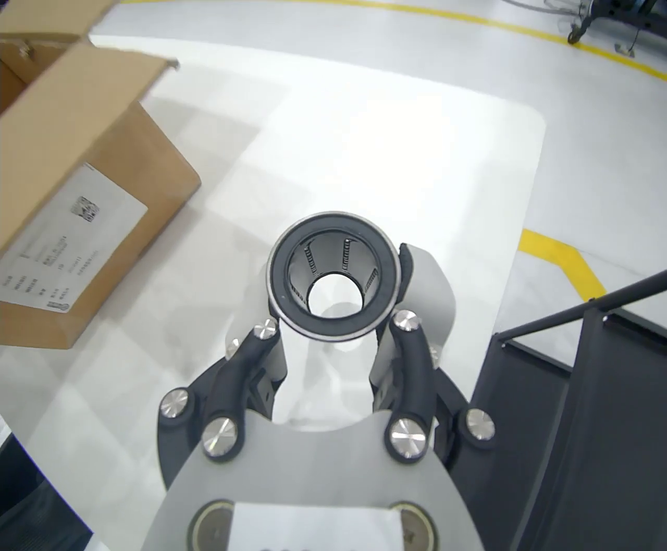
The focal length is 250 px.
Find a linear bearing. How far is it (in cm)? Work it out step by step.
Location: (284, 292)
Opposite edges: (267, 261), (397, 292)
Apparent size = √((397 - 267)² + (292 - 261)²) = 134 px
True size ≈ 5.1 cm
Depth = focal length · true size / apparent size = 250 · 5.1 / 134 = 9.5 cm
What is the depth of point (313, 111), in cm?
31.7
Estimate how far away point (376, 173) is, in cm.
26.9
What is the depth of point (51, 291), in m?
0.205
